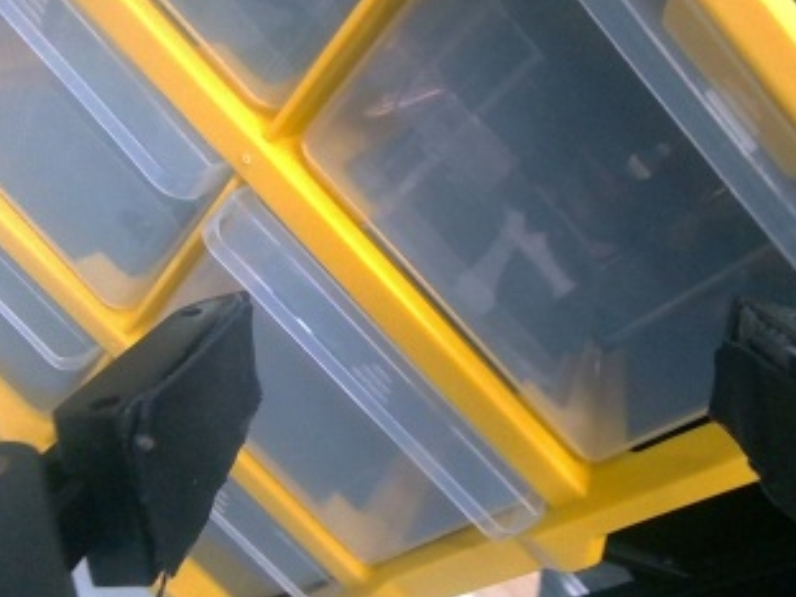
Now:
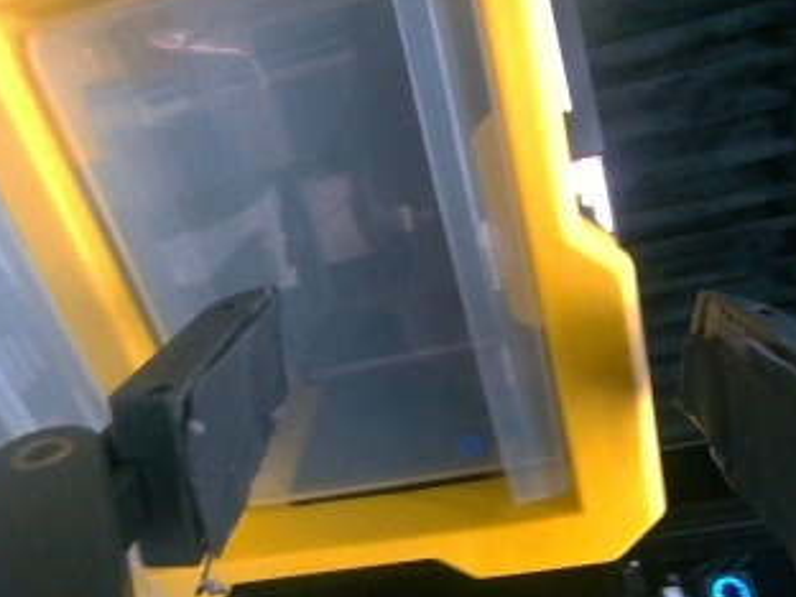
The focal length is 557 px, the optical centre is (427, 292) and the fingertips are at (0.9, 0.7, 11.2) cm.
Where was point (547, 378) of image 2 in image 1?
out of view
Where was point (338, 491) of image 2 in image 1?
[669, 427]
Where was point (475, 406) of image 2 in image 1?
out of view
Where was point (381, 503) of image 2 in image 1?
[714, 429]
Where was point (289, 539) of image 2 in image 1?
[640, 481]
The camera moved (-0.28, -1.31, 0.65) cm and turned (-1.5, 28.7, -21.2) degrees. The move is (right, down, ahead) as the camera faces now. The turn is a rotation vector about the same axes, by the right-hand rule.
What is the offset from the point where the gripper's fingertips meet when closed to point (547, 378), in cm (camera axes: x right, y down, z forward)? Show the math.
In image 1: out of view, so can't triangulate
Depth by eye ≈ 10.6 cm
Right of the camera = (x − centre x) × depth / focal length = (547 − 427) × 10.6 / 557 = 2.3 cm
Down from the camera = (y − centre y) × depth / focal length = (378 − 292) × 10.6 / 557 = 1.6 cm
Offset = (right, down, depth) − fingertips = (2.3, 1.6, 10.6) − (0.9, 0.7, 11.2) = (1.4, 0.9, -0.6) cm
If I closed now, would that point be between the fingertips? yes
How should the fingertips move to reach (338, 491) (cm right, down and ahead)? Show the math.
In image 1: (669, 427)
Lens distortion: small
Corrected for the turn = (669, 427) rotated by (1.5, -28.7, 21.2) degrees = (324, 427)
Disparity in y = 427 − 491 = -64 px
Pixels from centre = 427 − 292 = 135 px
Depth = (focal length × move down − pixels from centre × move ahead) / disparity = (557 × (-1.31) − 135 × 0.65) / (-64) = (-729.67 − 87.75) / (-64) = -817.42 / (-64) = 12.8 cm
Right of the camera = (x − centre x) × depth / focal length = (338 − 427) × 12.8 / 557 = -2.0 cm
Down from the camera = (y − centre y) × depth / focal length = (491 − 292) × 12.8 / 557 = 4.6 cm
Offset = (right, down, depth) − fingertips = (-2.0, 4.6, 12.8) − (0.9, 0.7, 11.2) = (-2.9, 3.9, 1.6) cm
If I closed now, would that point be between the fingertips? no
